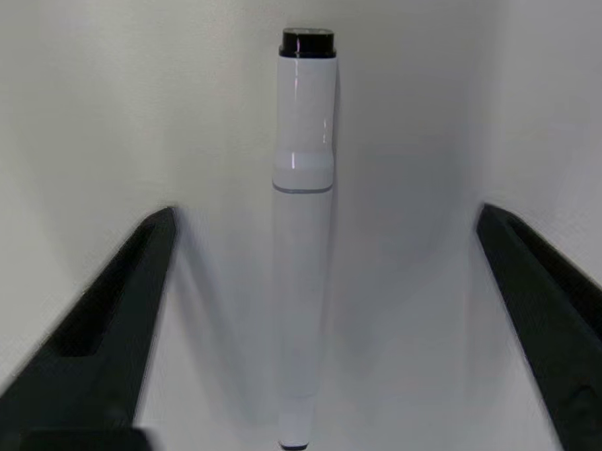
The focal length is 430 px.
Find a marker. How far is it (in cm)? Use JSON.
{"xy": [301, 260], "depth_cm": 13.2}
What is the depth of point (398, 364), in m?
0.168
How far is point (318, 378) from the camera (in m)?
0.170
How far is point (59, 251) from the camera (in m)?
0.139
